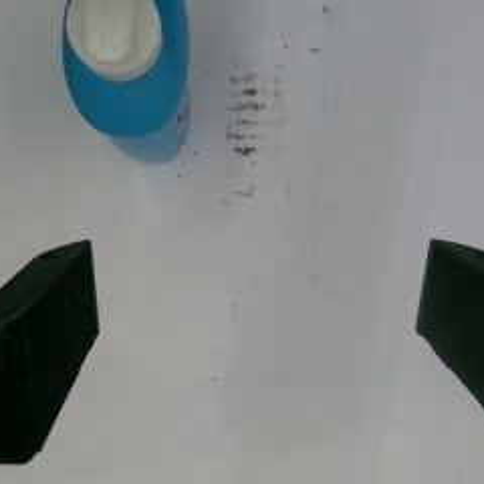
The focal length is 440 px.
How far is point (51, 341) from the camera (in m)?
0.077
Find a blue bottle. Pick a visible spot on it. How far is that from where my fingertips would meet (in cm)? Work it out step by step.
Where the fingertips would meet: pixel (251, 267), depth ~ 11.2 cm
Blue bottle: pixel (124, 35), depth ~ 15.0 cm
Ahead = object depth - fingertip depth = 15.0 - 11.2 = 3.8 cm
Right of the fingertips ~ -4.1 cm
Down from the fingertips ~ -7.7 cm
Straight-line distance = sqrt(ahead**2 + right**2 + down**2) = sqrt(3.8**2 + (-4.1)**2 + (-7.7)**2) = 9.5 cm
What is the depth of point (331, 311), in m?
0.368
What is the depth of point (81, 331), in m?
0.091
